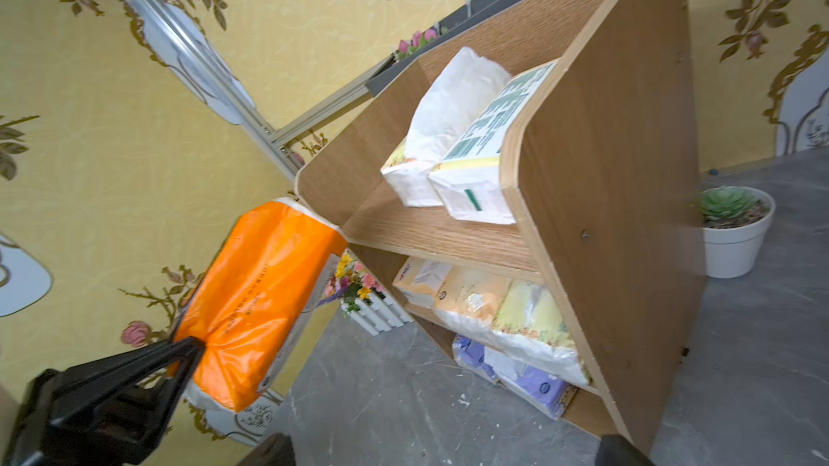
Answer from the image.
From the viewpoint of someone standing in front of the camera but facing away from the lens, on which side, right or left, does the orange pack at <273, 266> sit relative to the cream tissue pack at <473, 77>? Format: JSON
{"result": "left"}
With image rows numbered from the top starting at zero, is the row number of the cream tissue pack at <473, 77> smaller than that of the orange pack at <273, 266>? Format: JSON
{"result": "yes"}
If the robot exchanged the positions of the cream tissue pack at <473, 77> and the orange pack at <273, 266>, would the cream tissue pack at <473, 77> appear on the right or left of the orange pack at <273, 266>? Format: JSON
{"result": "left"}
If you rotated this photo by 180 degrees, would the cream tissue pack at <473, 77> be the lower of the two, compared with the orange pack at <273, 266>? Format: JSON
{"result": "yes"}
